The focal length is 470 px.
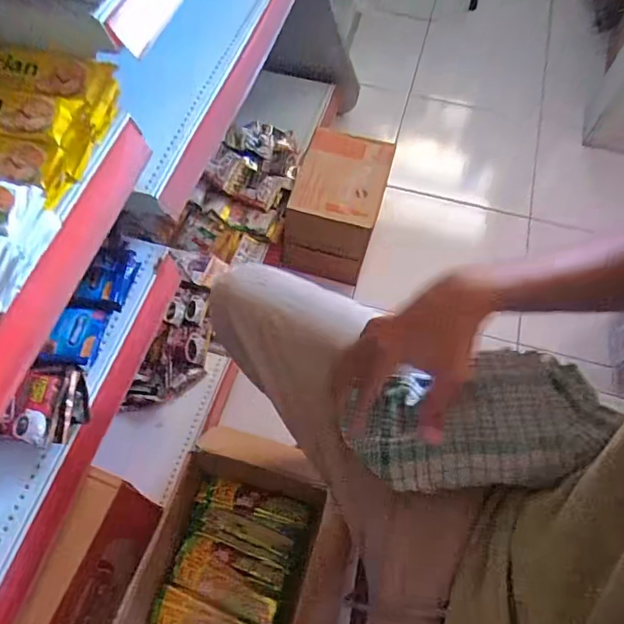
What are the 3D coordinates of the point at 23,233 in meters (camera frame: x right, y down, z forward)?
(-0.248, -0.063, 0.404)

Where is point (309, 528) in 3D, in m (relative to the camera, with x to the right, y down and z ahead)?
(-0.007, 0.409, 0.830)

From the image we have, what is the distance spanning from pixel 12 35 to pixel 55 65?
0.058 m

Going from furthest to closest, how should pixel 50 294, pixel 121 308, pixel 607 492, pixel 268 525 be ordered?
pixel 268 525 → pixel 121 308 → pixel 50 294 → pixel 607 492

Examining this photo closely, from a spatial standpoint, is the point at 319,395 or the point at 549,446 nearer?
the point at 549,446

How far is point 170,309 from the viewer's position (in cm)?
94.1

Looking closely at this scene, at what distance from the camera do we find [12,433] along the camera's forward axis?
50.8cm

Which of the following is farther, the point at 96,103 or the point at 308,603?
the point at 308,603

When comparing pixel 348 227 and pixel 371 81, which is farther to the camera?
pixel 371 81

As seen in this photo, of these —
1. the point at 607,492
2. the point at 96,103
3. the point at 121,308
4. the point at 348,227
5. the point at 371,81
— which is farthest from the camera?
the point at 371,81

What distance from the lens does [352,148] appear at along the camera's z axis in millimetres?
1169

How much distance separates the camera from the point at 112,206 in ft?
1.817

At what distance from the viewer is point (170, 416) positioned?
0.887 meters

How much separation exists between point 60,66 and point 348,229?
0.674m

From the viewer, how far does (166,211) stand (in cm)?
104.9

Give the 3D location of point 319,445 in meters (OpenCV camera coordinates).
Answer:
(0.007, 0.147, 0.493)

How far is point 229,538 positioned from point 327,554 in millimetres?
198

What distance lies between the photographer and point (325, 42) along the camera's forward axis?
1.384 meters

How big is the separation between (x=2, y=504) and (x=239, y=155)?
2.998 feet

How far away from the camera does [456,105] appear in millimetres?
2496

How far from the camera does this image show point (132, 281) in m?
0.662

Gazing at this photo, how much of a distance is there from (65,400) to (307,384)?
28.5cm

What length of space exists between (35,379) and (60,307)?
9.0 cm
